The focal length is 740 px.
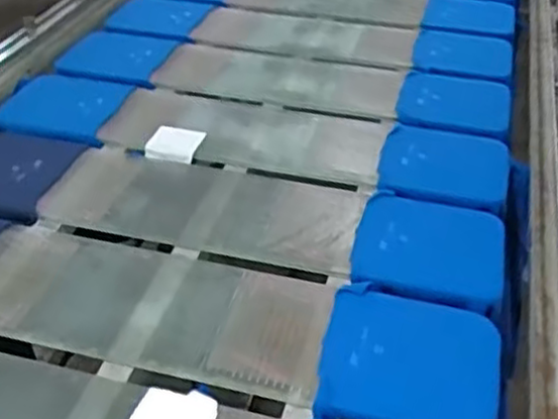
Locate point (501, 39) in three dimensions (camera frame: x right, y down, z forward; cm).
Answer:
(50.7, -38.6, 168.8)

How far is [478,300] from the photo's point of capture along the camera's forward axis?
0.981 m

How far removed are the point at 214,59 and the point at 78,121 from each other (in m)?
0.389

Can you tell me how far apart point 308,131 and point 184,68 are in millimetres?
357

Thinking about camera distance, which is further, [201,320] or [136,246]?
[136,246]

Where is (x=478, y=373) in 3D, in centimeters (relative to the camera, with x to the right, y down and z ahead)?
(23.9, 19.6, 88.3)

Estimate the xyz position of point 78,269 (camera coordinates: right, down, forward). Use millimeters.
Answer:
(-277, 82, 1006)

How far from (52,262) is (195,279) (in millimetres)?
203

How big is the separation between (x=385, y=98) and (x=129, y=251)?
0.684m

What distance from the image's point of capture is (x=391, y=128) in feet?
4.477

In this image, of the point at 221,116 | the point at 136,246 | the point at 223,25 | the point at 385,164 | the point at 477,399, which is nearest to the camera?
the point at 477,399

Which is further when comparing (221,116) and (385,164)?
(221,116)

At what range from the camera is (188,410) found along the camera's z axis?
819 mm

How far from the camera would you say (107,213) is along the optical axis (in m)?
1.123

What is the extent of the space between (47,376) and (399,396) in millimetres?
407

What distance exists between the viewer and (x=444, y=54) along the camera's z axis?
1.616m

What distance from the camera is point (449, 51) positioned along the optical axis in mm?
1624

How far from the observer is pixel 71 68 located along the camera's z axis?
1.503 meters

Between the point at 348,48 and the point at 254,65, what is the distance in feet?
0.749

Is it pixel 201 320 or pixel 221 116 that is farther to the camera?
pixel 221 116

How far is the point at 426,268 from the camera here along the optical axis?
103.2 cm

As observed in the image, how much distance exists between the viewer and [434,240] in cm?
108.4

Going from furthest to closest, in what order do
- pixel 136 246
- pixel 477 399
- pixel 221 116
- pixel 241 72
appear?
1. pixel 241 72
2. pixel 221 116
3. pixel 136 246
4. pixel 477 399
